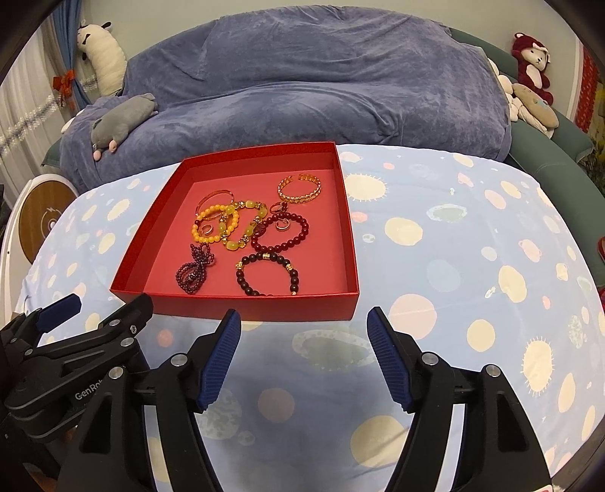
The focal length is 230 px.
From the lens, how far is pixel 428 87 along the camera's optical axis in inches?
29.23

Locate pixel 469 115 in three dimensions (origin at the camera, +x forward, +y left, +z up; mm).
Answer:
(668, -698, 588)

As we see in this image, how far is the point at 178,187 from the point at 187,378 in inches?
12.82

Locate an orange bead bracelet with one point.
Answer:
(215, 223)

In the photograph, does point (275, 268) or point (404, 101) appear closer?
point (275, 268)

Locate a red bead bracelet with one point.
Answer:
[281, 231]

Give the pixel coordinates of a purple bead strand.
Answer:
(193, 270)

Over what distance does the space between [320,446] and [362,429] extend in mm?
35

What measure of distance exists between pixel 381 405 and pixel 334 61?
1243 mm

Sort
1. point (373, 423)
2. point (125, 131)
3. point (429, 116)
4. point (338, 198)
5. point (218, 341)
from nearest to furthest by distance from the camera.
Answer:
point (218, 341) → point (373, 423) → point (338, 198) → point (429, 116) → point (125, 131)

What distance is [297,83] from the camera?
2.826 ft

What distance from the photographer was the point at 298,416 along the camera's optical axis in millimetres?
153

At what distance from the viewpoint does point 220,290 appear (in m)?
0.23

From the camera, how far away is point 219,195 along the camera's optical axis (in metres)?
0.33

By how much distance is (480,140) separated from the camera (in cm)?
68.7

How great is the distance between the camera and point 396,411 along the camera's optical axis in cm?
14.6

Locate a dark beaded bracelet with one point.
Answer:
(266, 276)

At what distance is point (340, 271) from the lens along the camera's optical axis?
0.23 metres

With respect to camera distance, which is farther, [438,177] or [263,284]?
[438,177]

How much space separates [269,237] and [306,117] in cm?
63.6

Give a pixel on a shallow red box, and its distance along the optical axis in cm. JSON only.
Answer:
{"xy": [249, 304], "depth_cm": 17.4}

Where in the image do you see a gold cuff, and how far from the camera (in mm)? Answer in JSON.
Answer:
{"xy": [300, 189], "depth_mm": 317}

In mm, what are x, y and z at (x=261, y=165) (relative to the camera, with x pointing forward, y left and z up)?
(338, 65, 136)
